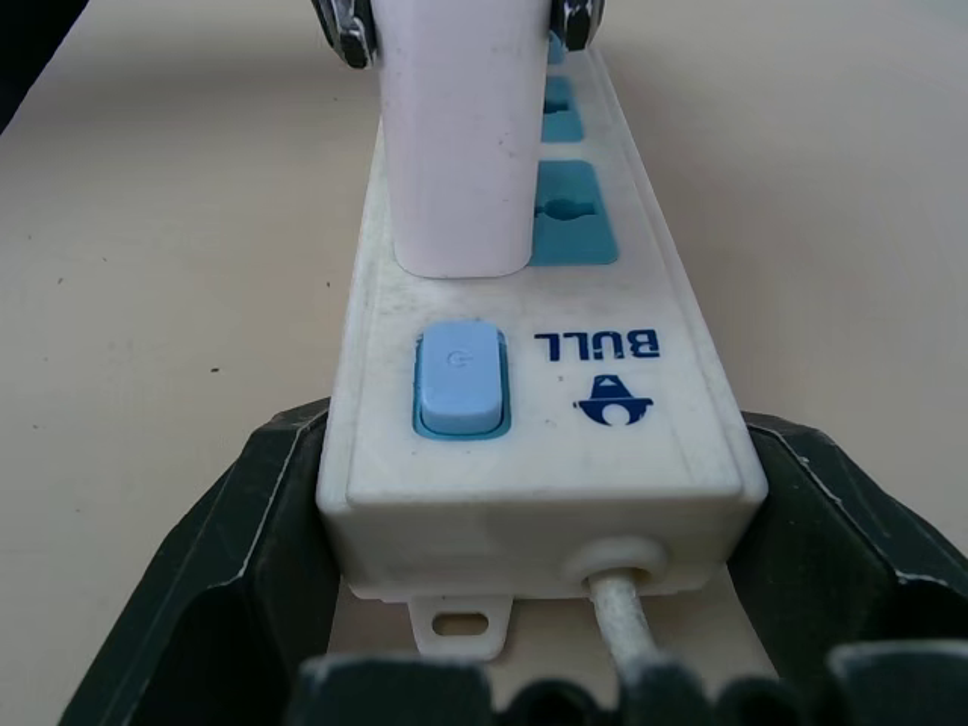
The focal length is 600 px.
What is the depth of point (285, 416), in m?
0.09
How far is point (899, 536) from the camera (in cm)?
6.1
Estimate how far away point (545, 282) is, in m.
0.10
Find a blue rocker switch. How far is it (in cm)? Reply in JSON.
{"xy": [459, 354], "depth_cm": 8.2}
